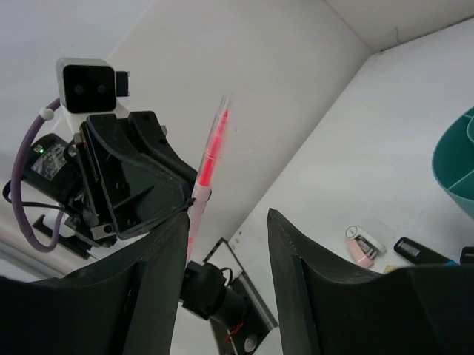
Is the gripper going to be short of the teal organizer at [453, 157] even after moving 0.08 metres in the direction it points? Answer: yes
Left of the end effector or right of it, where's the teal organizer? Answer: right
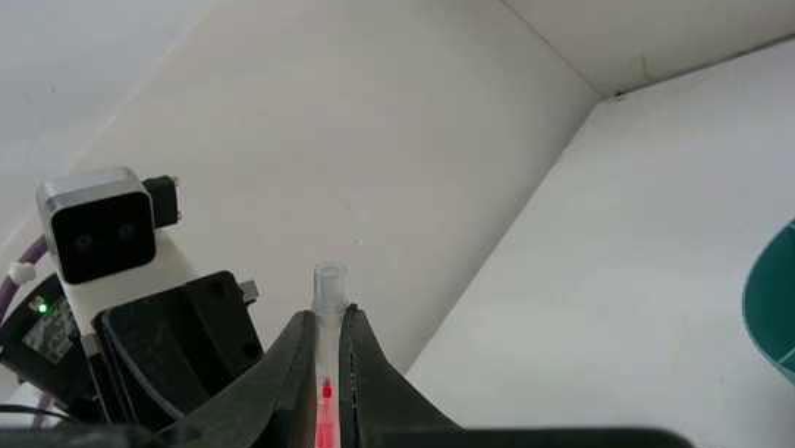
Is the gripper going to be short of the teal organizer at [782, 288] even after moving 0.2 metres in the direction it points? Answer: no
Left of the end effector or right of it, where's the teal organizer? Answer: right
